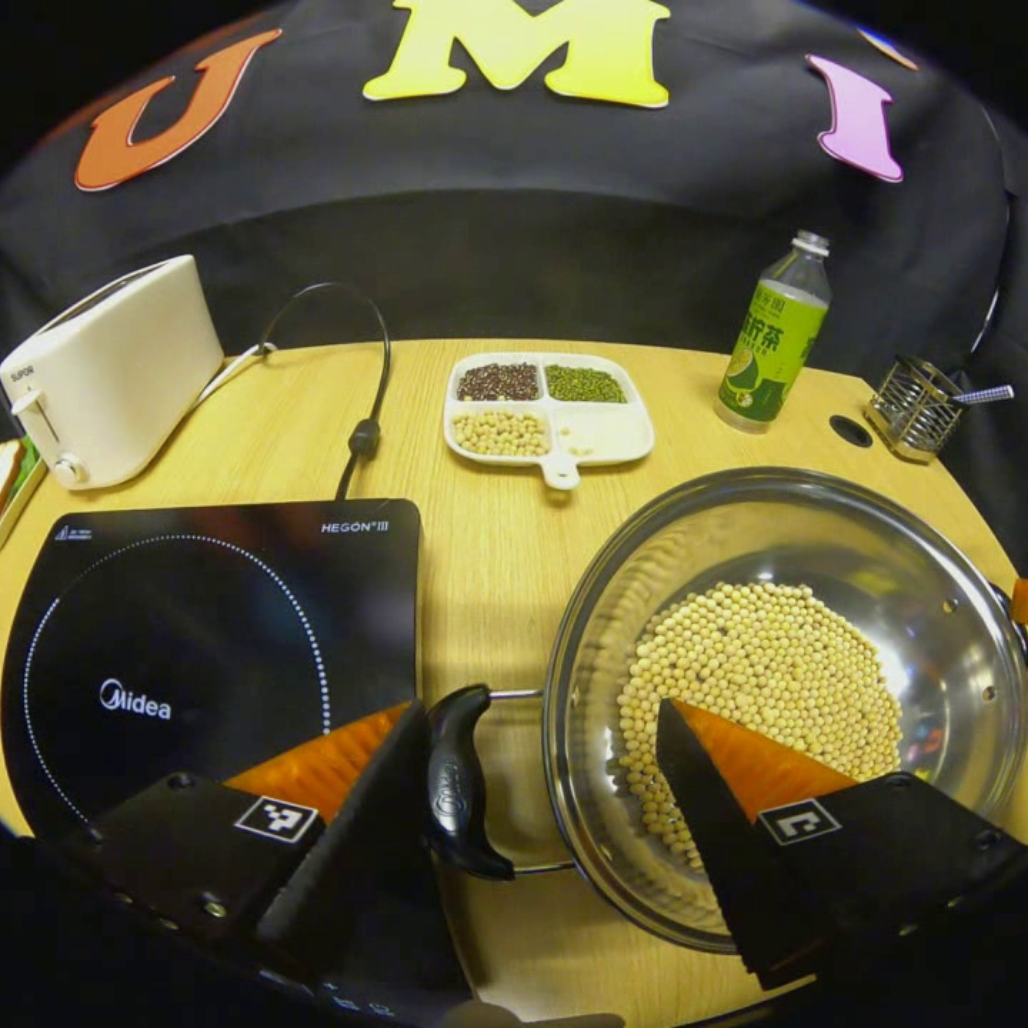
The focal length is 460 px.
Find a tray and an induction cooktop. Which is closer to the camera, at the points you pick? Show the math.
Tray: at (600, 433), depth ≈ 33.6 cm
Induction cooktop: at (213, 618), depth ≈ 15.7 cm
Depths: 15.7 < 33.6
Closer to the camera: induction cooktop
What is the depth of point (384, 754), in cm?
10.2
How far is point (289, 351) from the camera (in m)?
0.419
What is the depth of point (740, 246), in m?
0.455
